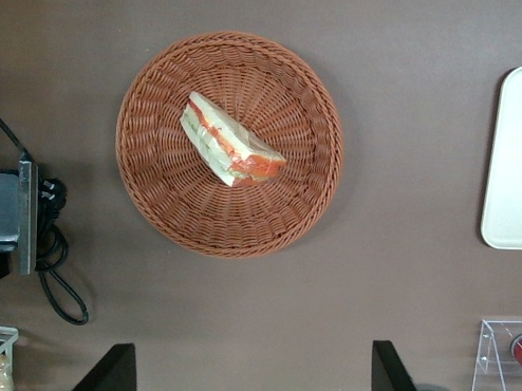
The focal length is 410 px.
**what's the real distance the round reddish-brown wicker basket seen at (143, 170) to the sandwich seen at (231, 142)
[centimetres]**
16

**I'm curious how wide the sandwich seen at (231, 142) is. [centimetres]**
6

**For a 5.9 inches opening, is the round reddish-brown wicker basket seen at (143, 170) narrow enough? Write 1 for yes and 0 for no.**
0

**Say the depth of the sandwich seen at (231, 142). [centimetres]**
47

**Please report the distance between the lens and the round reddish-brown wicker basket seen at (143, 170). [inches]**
22

